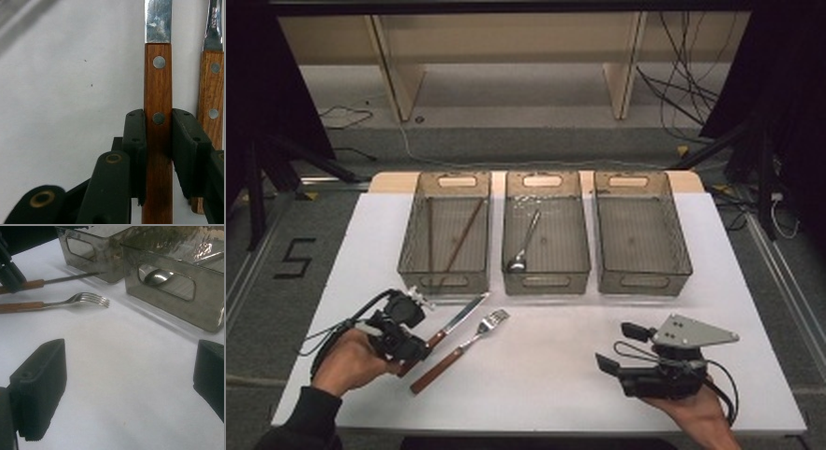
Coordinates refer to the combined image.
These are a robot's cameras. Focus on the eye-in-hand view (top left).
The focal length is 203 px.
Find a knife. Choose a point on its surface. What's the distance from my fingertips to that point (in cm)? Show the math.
Where the fingertips would meet: at (158, 125), depth ~ 11.4 cm
Knife: at (158, 88), depth ~ 8.6 cm
Ahead = object depth - fingertip depth = 8.6 - 11.4 = -2.8 cm
Right of the fingertips ~ -0.2 cm
Down from the fingertips ~ -1.8 cm
Distance = sqrt(ahead**2 + right**2 + down**2) = sqrt((-2.8)**2 + (-0.2)**2 + (-1.8)**2) = 3.3 cm
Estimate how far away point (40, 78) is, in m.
0.12
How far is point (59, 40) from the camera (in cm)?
12.3
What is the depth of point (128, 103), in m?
0.13
